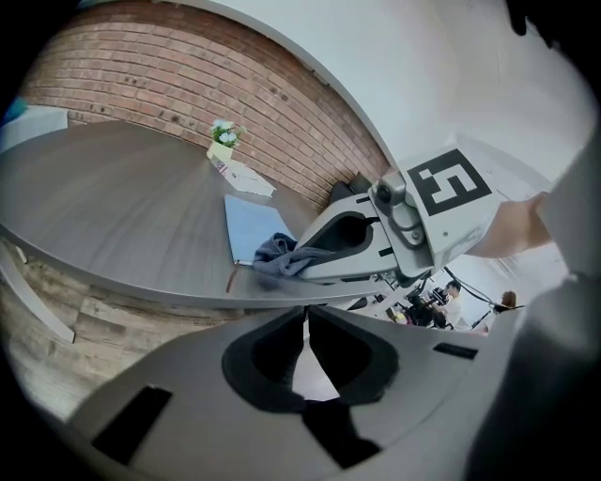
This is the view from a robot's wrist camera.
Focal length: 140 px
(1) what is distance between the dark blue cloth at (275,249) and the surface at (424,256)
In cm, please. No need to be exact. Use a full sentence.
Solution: A string stretched from the dark blue cloth at (275,249) to the surface at (424,256) would measure 15 centimetres.
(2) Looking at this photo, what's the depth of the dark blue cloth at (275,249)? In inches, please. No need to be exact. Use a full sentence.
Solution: Seen from the camera, the dark blue cloth at (275,249) lies at a depth of 6 inches.
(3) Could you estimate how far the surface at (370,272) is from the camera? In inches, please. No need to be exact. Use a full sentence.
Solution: The depth of the surface at (370,272) is 5 inches.
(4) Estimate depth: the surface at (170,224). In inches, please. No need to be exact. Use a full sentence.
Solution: The surface at (170,224) appears at a camera distance of 6 inches.
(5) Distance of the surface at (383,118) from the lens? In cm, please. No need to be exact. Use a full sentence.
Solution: The depth of the surface at (383,118) is 69 centimetres.
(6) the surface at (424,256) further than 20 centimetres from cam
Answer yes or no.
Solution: No.
